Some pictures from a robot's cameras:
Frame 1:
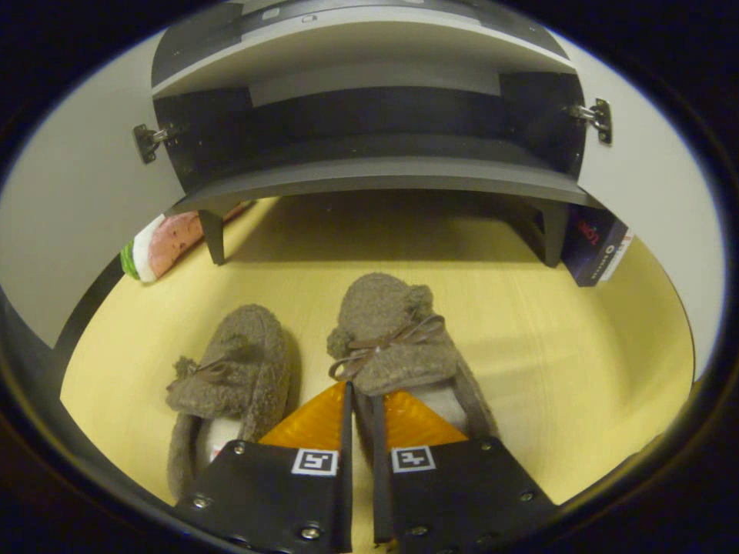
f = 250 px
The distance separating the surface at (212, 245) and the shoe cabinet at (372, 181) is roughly 24 cm.
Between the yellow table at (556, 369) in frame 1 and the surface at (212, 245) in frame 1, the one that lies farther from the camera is the surface at (212, 245) in frame 1.
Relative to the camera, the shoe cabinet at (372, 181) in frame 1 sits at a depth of 20 cm.
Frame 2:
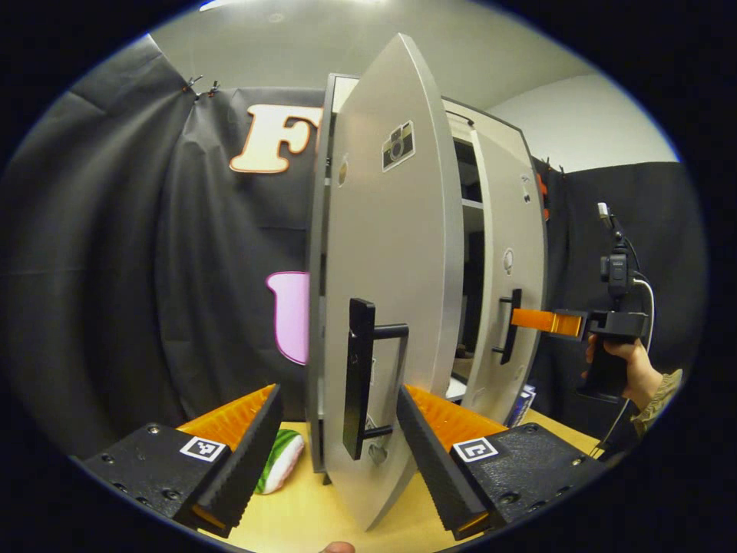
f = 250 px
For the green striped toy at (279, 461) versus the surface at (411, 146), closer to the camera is the surface at (411, 146).
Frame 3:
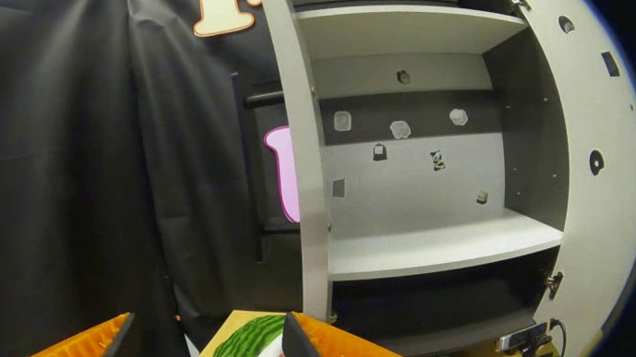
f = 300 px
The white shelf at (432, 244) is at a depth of 51 cm.
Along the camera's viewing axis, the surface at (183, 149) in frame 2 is 47 cm out.
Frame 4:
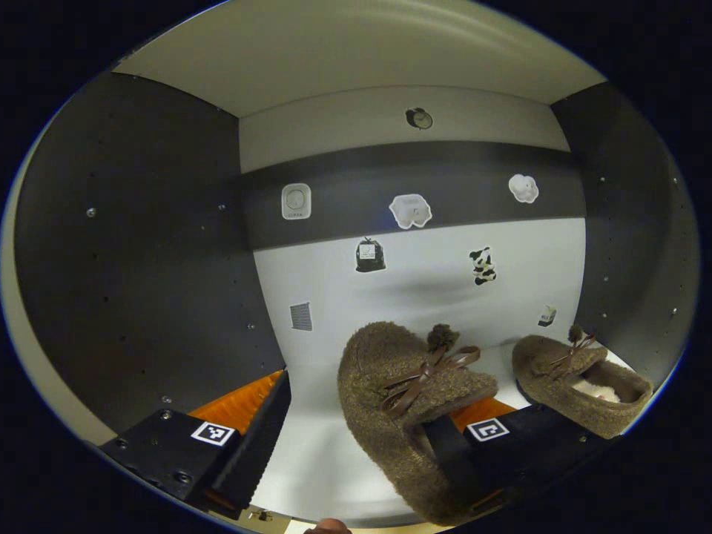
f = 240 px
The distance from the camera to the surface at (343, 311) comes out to 30 cm.
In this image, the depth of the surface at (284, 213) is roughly 27 cm.
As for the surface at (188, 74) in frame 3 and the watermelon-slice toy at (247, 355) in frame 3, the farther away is the surface at (188, 74) in frame 3.
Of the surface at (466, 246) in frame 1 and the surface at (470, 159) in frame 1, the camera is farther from the surface at (466, 246) in frame 1.
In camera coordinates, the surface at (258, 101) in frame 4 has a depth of 22 cm.
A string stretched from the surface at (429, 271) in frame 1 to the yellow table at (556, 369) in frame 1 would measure 19 cm.
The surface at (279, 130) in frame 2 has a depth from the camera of 58 cm.
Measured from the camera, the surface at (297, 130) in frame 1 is 42 cm away.
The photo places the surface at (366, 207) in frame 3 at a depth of 69 cm.
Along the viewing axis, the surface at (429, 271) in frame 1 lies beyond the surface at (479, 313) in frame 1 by 5 cm.
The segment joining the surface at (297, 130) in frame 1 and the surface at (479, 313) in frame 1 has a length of 51 cm.
